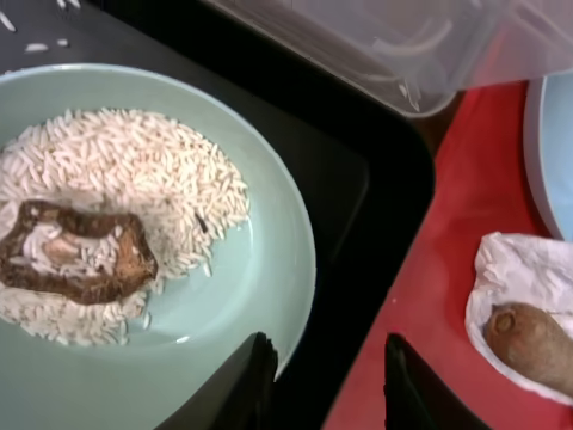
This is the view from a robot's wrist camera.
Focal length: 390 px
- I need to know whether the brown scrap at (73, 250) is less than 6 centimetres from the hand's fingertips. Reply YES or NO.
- NO
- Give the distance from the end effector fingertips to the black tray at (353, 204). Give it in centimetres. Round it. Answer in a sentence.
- That's about 9 centimetres.
